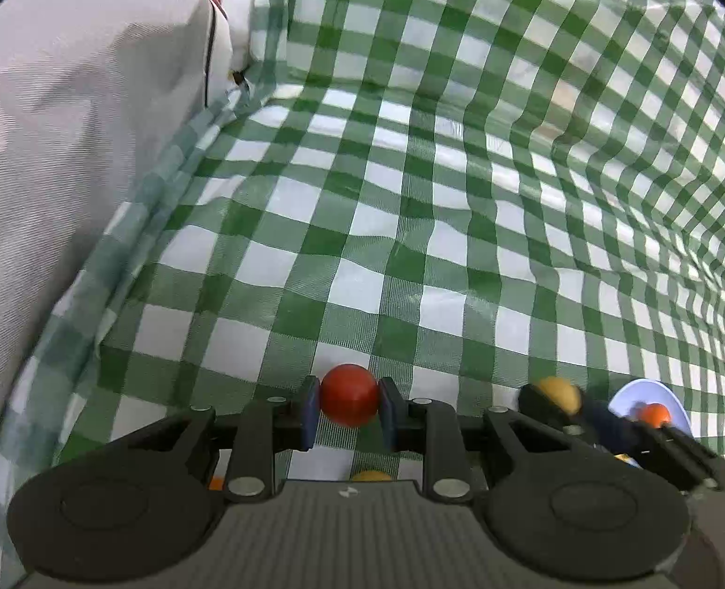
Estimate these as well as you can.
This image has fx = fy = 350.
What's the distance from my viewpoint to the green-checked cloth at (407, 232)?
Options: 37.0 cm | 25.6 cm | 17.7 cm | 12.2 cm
25.6 cm
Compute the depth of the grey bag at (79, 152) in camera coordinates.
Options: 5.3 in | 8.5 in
5.3 in
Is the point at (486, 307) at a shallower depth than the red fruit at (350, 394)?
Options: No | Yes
No
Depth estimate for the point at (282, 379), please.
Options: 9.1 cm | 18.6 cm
18.6 cm
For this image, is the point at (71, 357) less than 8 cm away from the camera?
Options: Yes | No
No
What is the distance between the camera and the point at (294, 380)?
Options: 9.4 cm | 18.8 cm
18.8 cm
